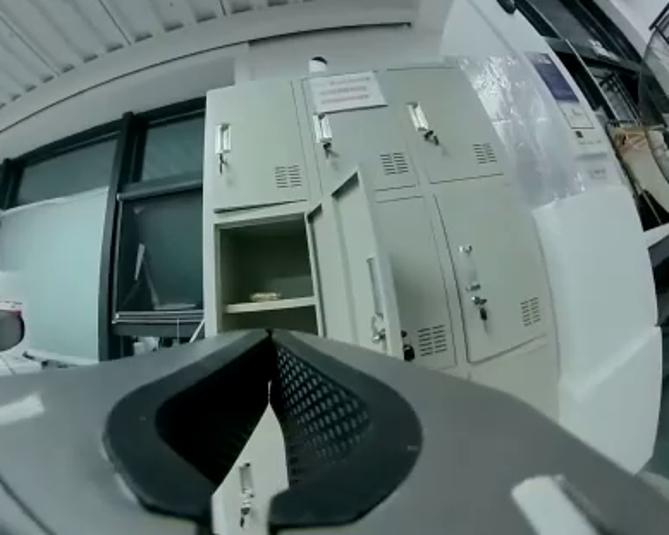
[INFO] the point at column 468, row 59 z-depth: 79.0 centimetres
[INFO] depth at the point at column 344, row 21: 120.3 centimetres
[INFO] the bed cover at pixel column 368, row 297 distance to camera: No bed cover in this image
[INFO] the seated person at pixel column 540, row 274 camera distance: Not in this picture
